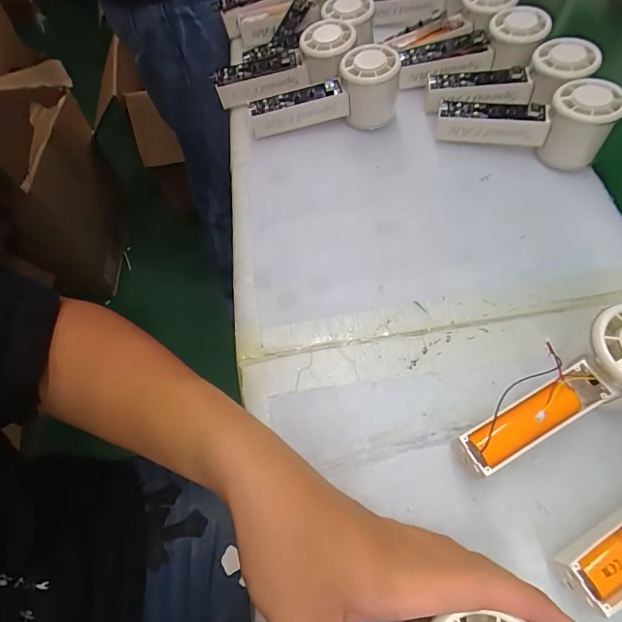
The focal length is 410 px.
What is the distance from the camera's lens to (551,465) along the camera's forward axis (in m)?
0.277

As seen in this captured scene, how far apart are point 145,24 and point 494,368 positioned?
0.629 metres

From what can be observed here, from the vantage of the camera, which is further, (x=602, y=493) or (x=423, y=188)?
(x=423, y=188)

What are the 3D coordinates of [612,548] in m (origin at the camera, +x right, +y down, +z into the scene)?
(0.161, 0.127, 0.231)

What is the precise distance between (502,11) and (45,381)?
556 mm

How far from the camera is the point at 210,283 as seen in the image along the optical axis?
1.125 meters

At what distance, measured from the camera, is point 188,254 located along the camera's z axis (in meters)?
1.175

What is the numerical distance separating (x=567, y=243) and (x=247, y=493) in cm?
33.1

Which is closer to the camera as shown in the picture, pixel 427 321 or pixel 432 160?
pixel 427 321

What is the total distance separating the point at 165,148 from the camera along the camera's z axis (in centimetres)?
102.1

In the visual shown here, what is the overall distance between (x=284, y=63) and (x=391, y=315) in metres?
0.296

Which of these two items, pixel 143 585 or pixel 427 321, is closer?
pixel 427 321

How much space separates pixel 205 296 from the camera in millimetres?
1133

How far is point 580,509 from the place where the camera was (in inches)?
10.35

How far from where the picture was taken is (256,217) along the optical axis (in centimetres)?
37.4

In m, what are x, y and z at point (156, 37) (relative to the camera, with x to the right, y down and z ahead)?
(-0.199, -0.352, 0.512)

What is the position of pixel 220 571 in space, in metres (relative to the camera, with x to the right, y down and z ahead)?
(-0.088, 0.249, 0.404)

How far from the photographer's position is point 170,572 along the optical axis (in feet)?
1.288

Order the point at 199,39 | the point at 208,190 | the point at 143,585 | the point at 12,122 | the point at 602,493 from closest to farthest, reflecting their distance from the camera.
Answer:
the point at 602,493, the point at 143,585, the point at 199,39, the point at 208,190, the point at 12,122

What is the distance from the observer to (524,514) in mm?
262

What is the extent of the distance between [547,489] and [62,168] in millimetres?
1174

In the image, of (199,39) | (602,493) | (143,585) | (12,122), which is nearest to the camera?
(602,493)

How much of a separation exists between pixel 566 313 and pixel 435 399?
0.129 meters
